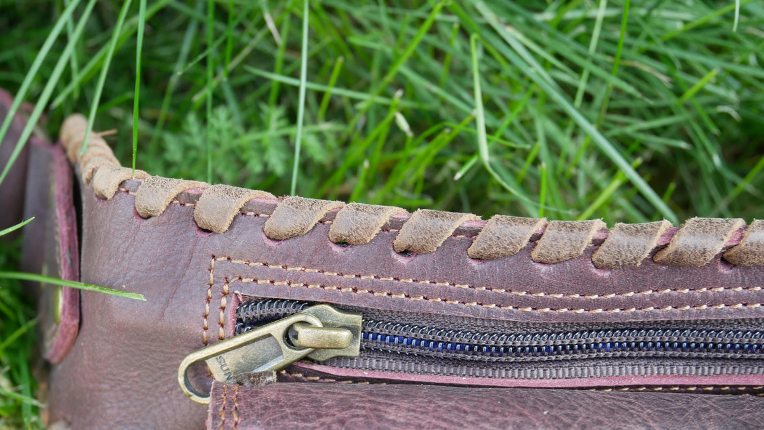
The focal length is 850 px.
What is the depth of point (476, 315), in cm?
20.3
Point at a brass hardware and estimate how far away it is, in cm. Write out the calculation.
Pixel: (276, 345)
Edge pixels: (177, 376), (360, 321)
Size in the image = sqrt((360 - 177)^2 + (376 - 321)^2) = 191 px
Real size ≈ 4.5 cm
Distance from the camera = focal length * real size / size in the image = 850 * 4.5 / 191 = 20.0 cm
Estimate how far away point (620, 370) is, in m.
0.21
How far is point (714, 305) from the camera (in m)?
0.20
